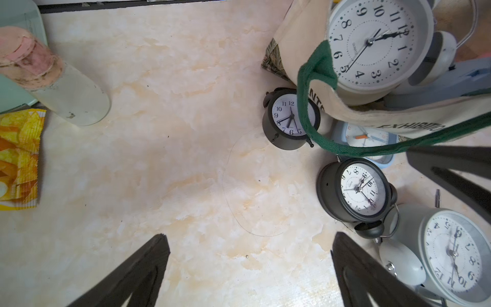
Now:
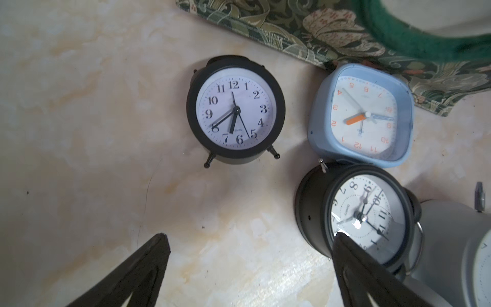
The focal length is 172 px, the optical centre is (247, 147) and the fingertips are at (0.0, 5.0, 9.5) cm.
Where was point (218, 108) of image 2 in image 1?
[281, 113]
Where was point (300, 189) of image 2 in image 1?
[321, 173]
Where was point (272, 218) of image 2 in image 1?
[301, 187]
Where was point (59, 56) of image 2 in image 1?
[195, 71]
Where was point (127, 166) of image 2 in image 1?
[222, 136]
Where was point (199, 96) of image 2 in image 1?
[273, 104]
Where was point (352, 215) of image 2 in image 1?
[353, 188]
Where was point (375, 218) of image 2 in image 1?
[368, 193]
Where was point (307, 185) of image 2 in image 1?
[326, 169]
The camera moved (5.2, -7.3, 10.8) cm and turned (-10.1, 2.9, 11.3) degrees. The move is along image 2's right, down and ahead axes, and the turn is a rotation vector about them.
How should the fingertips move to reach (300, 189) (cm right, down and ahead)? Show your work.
In image 1: (321, 173)
Lens distortion: small
With the camera's turn undone = (321, 173) rotated by (10.1, -2.9, -11.3) degrees = (311, 129)
Parallax in y = 129 − 189 = -60 px
Pixels from centre = 129 − 147 = -18 px
Depth = (focal length × move down − pixels from centre × move ahead) ÷ parallax = (172 × (-7.3) − (-18) × 10.8) ÷ (-60) = (-1255.6 − (-194.4)) ÷ (-60) = -1061.2 ÷ (-60) = 17.7 cm
Right of the camera ≈ 5.5 cm
Down from the camera ≈ 4.1 cm
From the fingertips = (right, down, depth) − fingertips = (5.5, 4.1, 17.7) − (0.0, 5.0, 9.5) = (5.5, -0.9, 8.2) cm
Between the fingers? no
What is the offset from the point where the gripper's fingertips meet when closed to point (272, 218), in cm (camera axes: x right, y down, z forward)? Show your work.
In image 1: (301, 187)
Lens distortion: small
With the camera's turn undone = (301, 187) rotated by (10.1, -2.9, -11.3) degrees = (294, 146)
Parallax in y = 146 − 218 = -72 px
Pixels from centre = 146 − 147 = -1 px
Depth = (focal length × move down − pixels from centre × move ahead) ÷ parallax = (172 × (-7.3) − (-1) × 10.8) ÷ (-72) = (-1255.6 − (-10.8)) ÷ (-72) = -1244.8 ÷ (-72) = 17.3 cm
Right of the camera ≈ 2.5 cm
Down from the camera ≈ 6.8 cm
From the fingertips = (right, down, depth) − fingertips = (2.5, 6.8, 17.3) − (0.0, 5.0, 9.5) = (2.5, 1.8, 7.8) cm
Between the fingers? no
